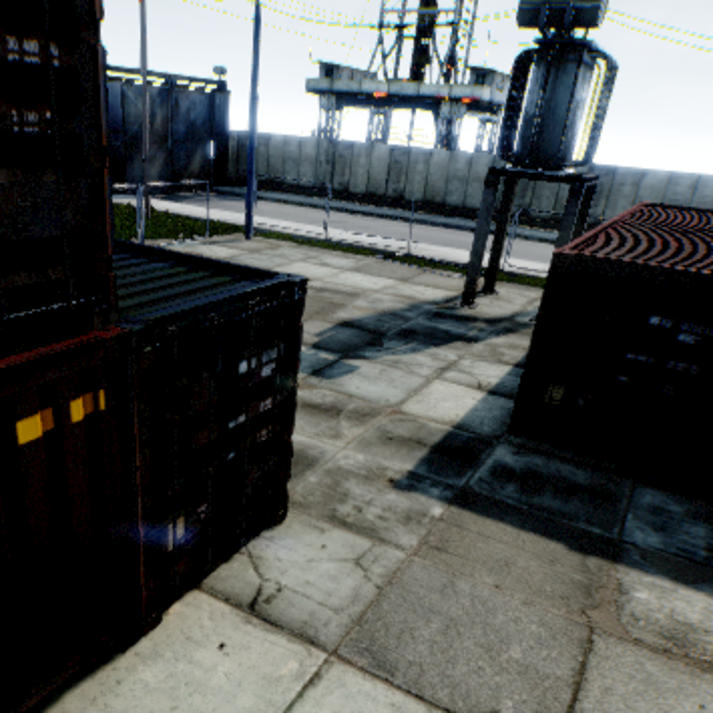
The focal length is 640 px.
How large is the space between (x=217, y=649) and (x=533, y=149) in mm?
15241

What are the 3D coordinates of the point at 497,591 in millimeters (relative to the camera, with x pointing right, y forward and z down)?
(1543, 7022, 2616)

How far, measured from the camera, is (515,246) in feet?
107

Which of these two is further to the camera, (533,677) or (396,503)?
(396,503)

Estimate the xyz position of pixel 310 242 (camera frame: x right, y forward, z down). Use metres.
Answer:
(-2.05, 27.79, -4.62)

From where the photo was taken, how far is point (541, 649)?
624 centimetres

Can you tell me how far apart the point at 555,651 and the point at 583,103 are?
1581 centimetres

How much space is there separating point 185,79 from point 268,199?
8147 mm

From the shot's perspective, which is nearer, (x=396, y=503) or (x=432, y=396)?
(x=396, y=503)

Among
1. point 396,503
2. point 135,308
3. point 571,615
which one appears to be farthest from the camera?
point 396,503

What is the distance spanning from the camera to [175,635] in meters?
5.68

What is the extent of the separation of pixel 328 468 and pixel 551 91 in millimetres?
12115

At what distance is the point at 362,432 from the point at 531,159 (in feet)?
33.4

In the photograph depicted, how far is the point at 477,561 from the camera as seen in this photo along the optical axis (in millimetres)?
7515

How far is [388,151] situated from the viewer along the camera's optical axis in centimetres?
4043

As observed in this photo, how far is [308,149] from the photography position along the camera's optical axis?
4261 cm

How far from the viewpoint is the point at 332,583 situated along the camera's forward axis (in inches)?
266

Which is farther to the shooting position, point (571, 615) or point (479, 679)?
point (571, 615)

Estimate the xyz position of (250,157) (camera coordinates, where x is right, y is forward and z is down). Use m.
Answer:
(-4.13, 25.27, -7.32)

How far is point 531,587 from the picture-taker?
718 cm

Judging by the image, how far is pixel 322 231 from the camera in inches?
1181

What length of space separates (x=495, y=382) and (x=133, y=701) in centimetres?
1006

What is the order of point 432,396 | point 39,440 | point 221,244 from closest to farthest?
point 39,440
point 432,396
point 221,244
